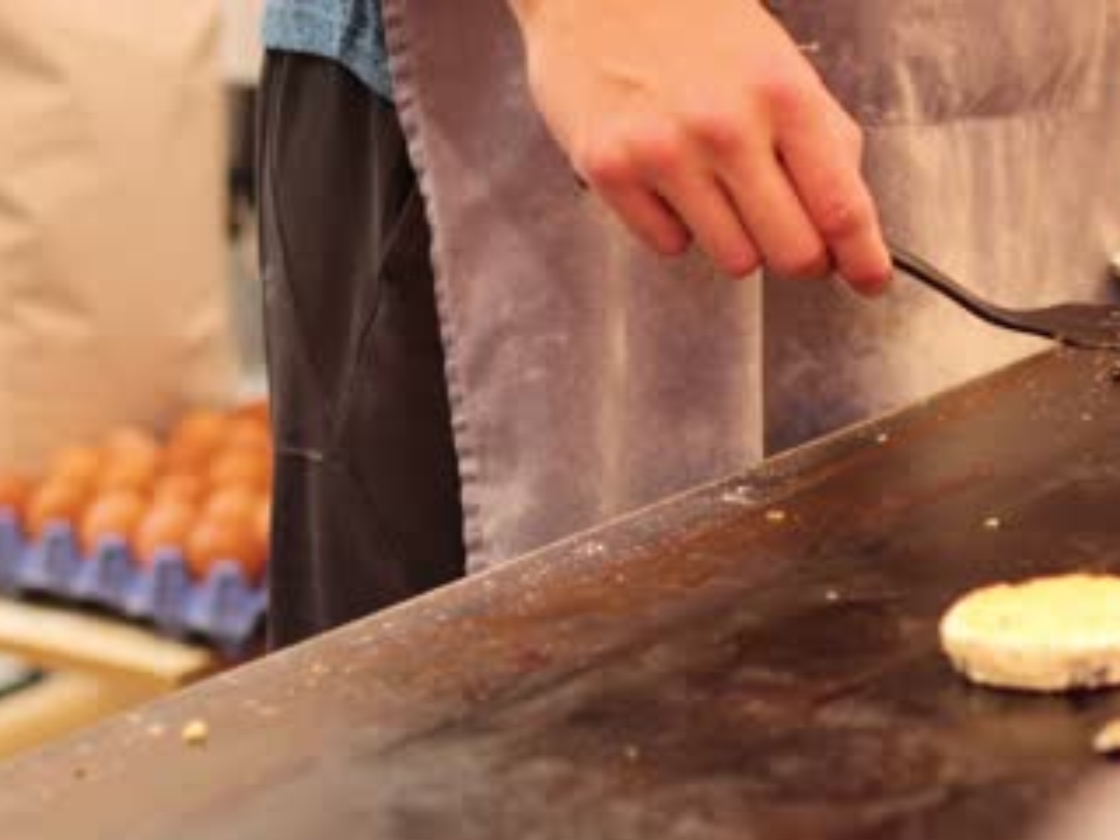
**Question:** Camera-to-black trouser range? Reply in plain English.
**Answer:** From the viewpoint of this photo, the black trouser is 191 centimetres away.

